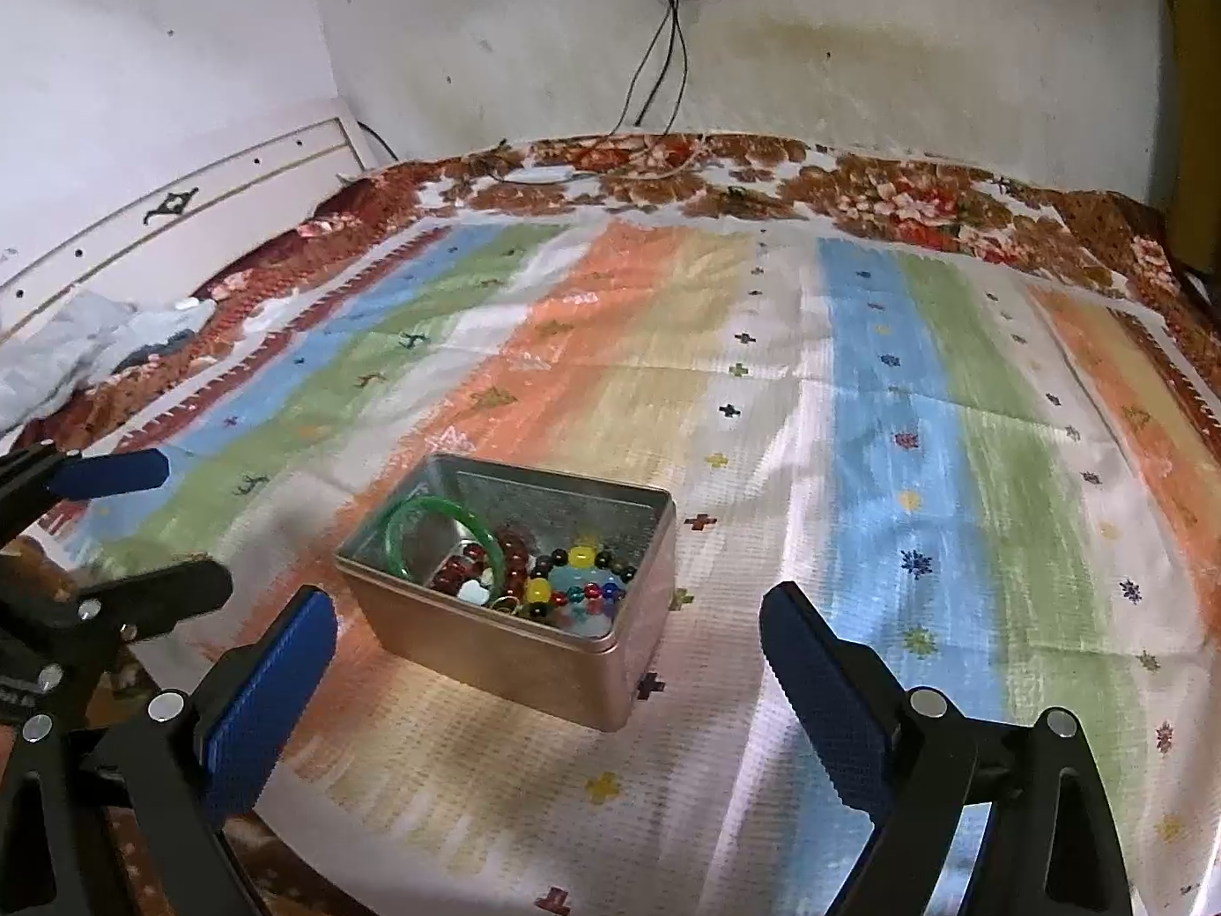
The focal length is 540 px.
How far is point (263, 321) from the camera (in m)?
0.71
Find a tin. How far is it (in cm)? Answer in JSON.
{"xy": [522, 662], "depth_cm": 21.0}
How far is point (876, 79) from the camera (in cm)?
75.7
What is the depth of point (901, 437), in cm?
35.2
